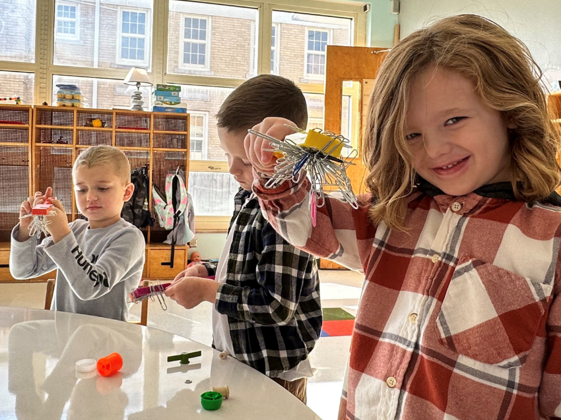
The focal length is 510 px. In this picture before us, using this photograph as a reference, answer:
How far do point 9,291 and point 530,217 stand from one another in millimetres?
4332

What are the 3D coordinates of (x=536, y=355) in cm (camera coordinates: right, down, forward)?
(37, 21, 76)

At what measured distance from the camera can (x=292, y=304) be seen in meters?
1.12

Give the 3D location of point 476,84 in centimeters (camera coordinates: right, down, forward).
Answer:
(31, -20, 79)

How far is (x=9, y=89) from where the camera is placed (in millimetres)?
4930

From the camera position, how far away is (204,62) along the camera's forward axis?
5393mm

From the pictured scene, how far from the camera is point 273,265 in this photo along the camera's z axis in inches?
44.5

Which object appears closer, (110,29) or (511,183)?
(511,183)

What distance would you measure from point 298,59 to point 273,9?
616 mm

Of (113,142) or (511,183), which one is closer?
(511,183)

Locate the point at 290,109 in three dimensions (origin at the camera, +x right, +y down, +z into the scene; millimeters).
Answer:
(23, -250, 1237)

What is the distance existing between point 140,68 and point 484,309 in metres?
5.02

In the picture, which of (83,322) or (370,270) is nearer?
(370,270)

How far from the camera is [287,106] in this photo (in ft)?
4.03

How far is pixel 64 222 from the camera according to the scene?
5.11 feet

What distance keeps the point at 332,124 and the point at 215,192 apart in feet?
4.82

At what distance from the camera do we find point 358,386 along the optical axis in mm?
929

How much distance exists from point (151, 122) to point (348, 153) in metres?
4.29

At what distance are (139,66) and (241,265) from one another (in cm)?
459

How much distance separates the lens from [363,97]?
208 inches

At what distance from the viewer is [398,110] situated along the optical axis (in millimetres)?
834

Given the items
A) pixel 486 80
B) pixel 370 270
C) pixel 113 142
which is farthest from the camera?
pixel 113 142

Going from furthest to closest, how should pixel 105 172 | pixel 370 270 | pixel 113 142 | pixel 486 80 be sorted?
pixel 113 142, pixel 105 172, pixel 370 270, pixel 486 80
